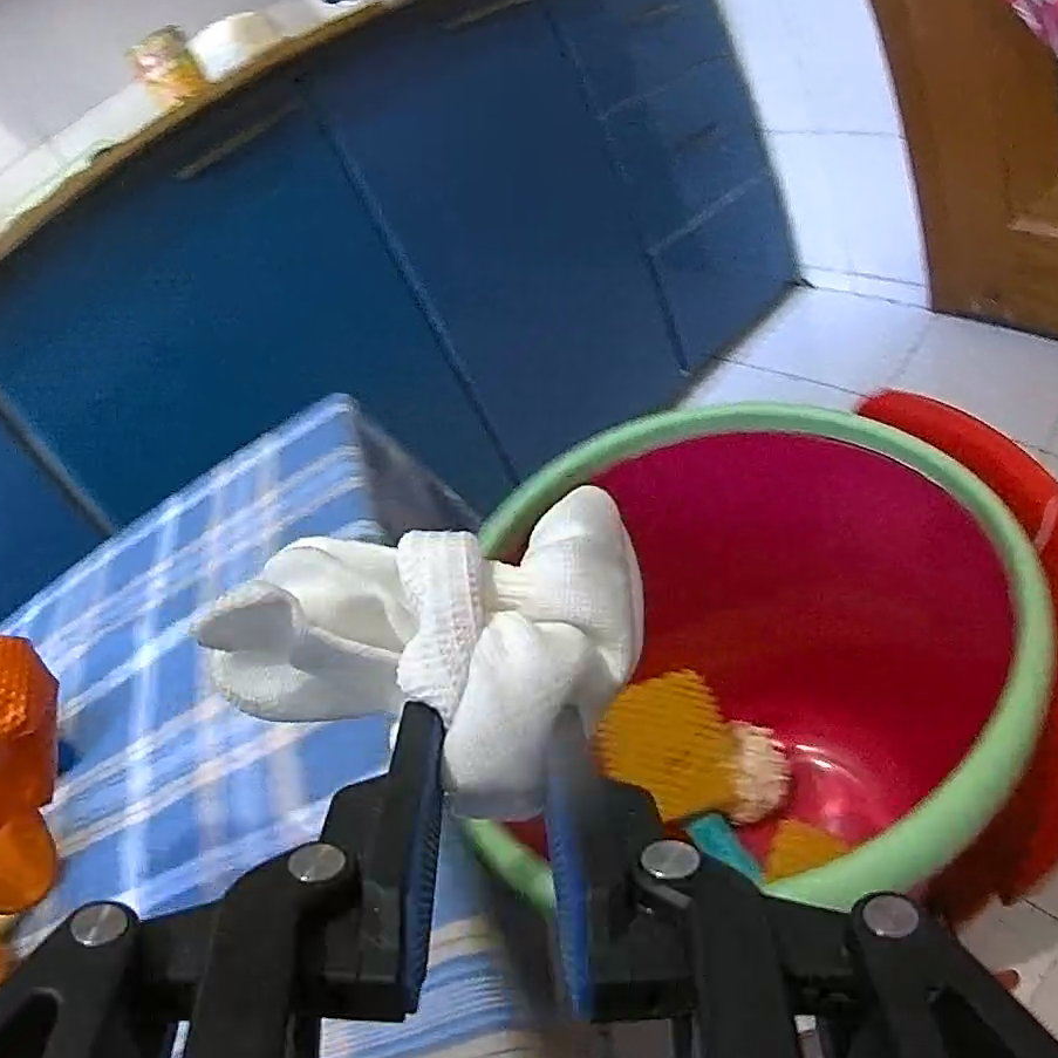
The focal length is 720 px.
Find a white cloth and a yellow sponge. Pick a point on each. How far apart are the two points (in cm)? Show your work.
White cloth: pixel (343, 629), depth ≈ 12.2 cm
Yellow sponge: pixel (662, 735), depth ≈ 39.5 cm
Offset in the image plane ≈ 15.7 cm
Depth offset = 39.5 − 12.2 = 27.3 cm
Straight-line distance = √(offset in the image plane² + depth offset²) = √(15.7² + 27.3²) = 31.5 cm
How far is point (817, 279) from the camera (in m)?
1.277
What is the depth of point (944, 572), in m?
0.273
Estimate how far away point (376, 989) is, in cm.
6.2
